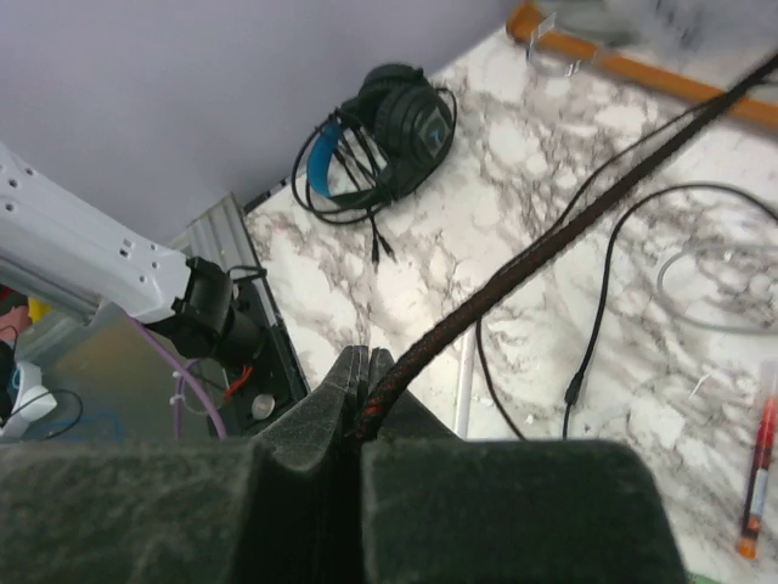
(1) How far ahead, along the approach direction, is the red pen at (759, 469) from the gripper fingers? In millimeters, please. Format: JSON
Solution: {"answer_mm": 38}
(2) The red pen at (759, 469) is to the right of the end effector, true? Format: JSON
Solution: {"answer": true}
